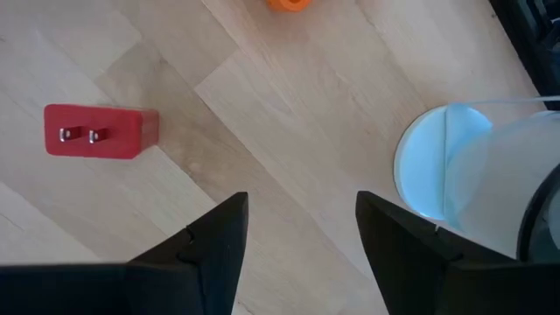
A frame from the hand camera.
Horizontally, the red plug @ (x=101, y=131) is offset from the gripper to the left.
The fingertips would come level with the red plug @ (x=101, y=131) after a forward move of 47 millimeters.
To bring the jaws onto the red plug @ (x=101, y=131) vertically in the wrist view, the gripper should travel 15 millimeters up.
